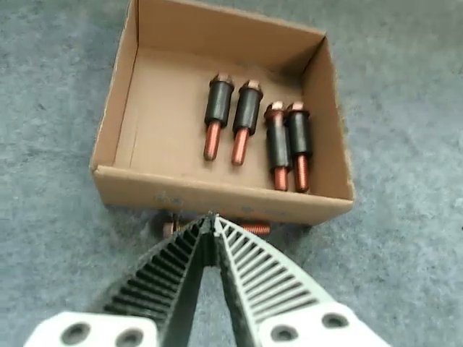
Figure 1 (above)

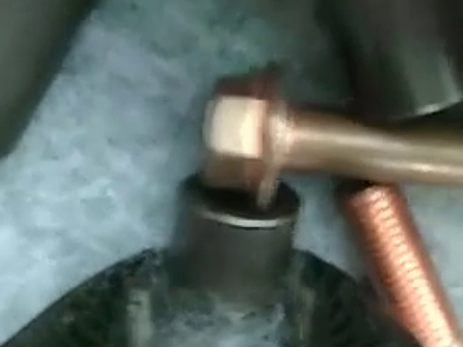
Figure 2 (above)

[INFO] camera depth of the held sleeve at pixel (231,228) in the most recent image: 97 mm
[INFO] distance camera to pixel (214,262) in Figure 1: 120 mm
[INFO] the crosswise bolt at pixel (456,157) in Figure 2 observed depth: 101 mm
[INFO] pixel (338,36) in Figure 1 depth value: 339 mm
